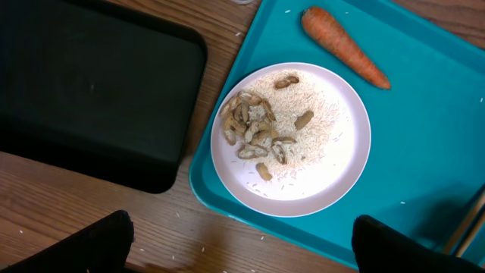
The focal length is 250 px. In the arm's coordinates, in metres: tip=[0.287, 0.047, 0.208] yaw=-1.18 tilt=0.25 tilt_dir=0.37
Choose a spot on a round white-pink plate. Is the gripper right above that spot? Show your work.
Round white-pink plate: pixel (333, 171)
Going straight down, the gripper lands at: (241, 132)
Offset right in the image ≈ 0.115 m
Offset up in the image ≈ -0.051 m
Image right, in the arm's axes = (cos(yaw), sin(yaw)) = (cos(-1.18), sin(-1.18)) = (0.381, -0.925)
Image up, in the arm's axes = (-sin(yaw), cos(yaw)) = (0.925, 0.381)
Move = offset right * image right + offset up * image up = 0.115 * (0.381, -0.925) + (-0.051) * (0.925, 0.381) = (-0.003, -0.126) m
New position = tip + move = (0.287, 0.047) + (-0.003, -0.126) = (0.284, -0.079) m
Length of the move = sqrt((-0.003)^2 + (-0.126)^2) = 0.126 m
Lined up (within 0.02 m)? 0.126 >= 0.02, so no
